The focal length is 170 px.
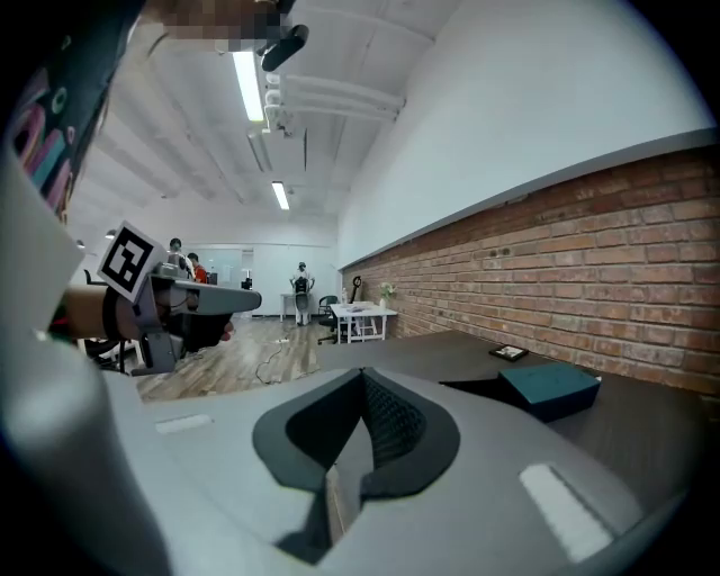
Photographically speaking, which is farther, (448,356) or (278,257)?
(278,257)

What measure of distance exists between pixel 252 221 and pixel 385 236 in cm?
405.4

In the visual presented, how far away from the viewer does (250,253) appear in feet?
12.895

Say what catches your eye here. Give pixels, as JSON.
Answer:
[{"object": "teal box", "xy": [550, 389]}]

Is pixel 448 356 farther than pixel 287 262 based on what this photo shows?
No

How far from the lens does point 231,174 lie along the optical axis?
2.726 metres

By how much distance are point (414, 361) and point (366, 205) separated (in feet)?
7.255

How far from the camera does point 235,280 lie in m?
3.783

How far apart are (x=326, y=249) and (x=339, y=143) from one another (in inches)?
107.17

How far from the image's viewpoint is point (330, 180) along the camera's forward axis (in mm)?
3110

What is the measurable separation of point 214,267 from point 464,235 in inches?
205.41

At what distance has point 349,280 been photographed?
3.802 metres

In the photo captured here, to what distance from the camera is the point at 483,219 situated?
0.747 metres

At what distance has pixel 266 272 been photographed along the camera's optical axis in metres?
4.026

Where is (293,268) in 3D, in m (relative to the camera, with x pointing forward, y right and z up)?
(4.229, -1.816, 0.456)

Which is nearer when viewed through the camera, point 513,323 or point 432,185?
point 513,323

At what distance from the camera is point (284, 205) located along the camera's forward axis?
365.7 cm

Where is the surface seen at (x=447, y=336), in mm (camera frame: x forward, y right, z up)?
(835, 452, -274)
